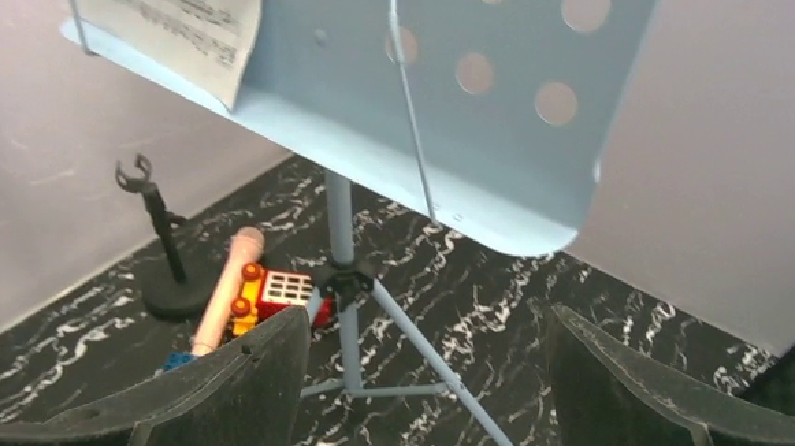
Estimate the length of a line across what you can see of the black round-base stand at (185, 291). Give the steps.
Real size ~ 10.6 cm
Edge pixels: (140, 286), (211, 294)
Apparent size = sqrt((211 - 140)**2 + (294 - 286)**2) = 71 px
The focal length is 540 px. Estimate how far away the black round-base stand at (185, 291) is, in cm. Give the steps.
Depth = focal length * real size / apparent size = 540 * 10.6 / 71 = 80.6 cm
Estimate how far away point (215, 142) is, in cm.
94.7
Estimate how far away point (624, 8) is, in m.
0.21
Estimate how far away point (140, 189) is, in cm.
66.9
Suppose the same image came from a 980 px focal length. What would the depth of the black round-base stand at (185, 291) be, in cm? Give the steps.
Depth = focal length * real size / apparent size = 980 * 10.6 / 71 = 146.3 cm
